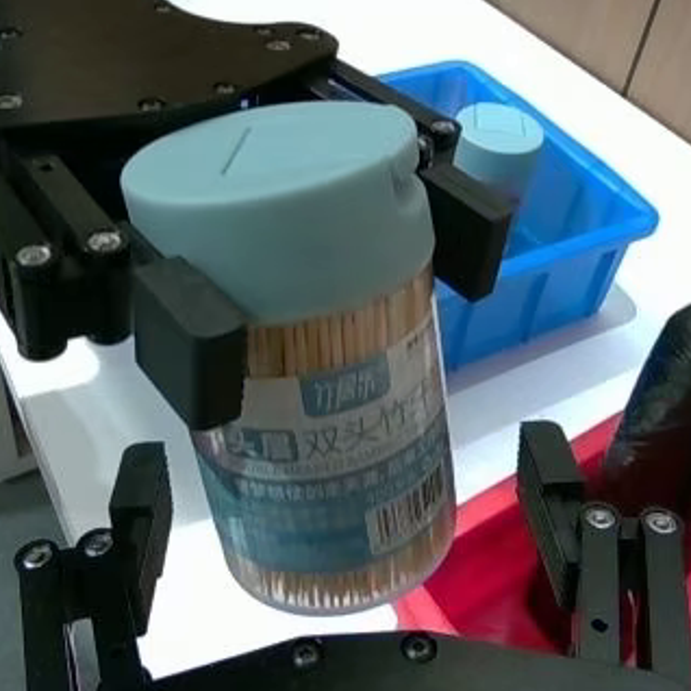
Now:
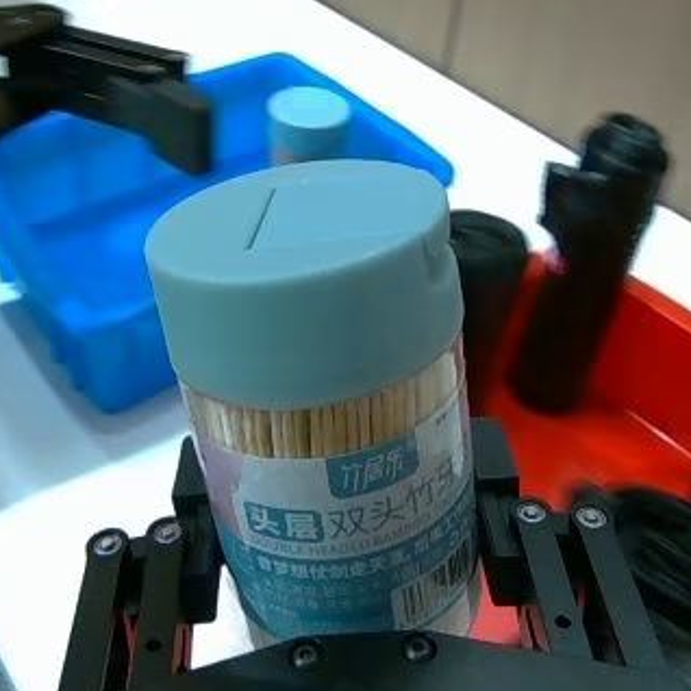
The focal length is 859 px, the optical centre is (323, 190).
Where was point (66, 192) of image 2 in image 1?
hidden
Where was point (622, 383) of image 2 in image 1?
out of view
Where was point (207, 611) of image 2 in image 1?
on the gripper
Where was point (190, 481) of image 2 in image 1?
on the gripper
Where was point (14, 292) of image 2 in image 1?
hidden
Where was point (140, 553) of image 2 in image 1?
on the gripper
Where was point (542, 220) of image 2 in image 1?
out of view
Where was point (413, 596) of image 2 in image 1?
on the gripper
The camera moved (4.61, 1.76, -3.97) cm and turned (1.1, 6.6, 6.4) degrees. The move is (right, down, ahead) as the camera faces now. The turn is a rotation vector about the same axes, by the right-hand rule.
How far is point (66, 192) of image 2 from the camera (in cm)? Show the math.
Match in image 1: hidden, so can't triangulate
Estimated depth: about 52.4 cm
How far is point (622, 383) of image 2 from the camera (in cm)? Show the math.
Match in image 1: out of view, so can't triangulate
Estimated depth: about 44.5 cm
